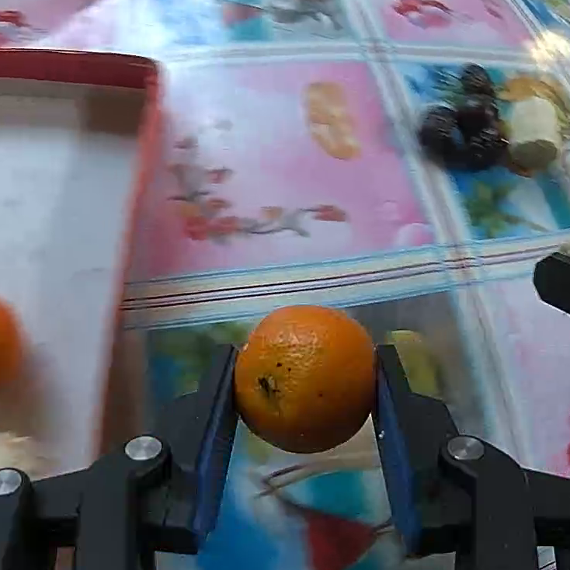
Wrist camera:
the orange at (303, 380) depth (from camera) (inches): 4
